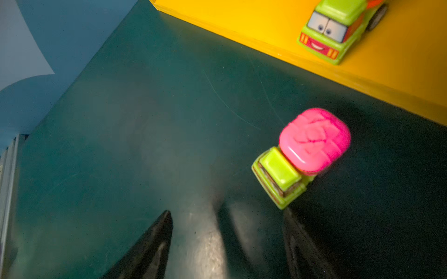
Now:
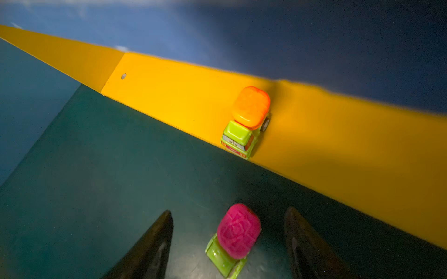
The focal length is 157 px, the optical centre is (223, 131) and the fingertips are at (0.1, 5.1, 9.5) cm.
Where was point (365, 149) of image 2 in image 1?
out of view
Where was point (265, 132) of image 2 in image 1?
[372, 31]
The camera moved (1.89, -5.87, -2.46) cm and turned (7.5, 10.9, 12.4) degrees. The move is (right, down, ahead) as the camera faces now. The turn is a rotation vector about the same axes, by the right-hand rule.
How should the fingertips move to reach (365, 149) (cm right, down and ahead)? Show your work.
In image 1: out of view, so can't triangulate
Depth ~ 11.7 cm
Right of the camera = (x - centre x) * depth / focal length = (365 - 223) * 11.7 / 157 = 10.6 cm
Down from the camera = (y - centre y) * depth / focal length = (149 - 131) * 11.7 / 157 = 1.3 cm
Offset = (right, down, depth) - fingertips = (10.6, 1.3, 11.7) - (0.1, 5.1, 9.5) = (10.5, -3.8, 2.2) cm
If I closed now, would that point be between the fingertips? no
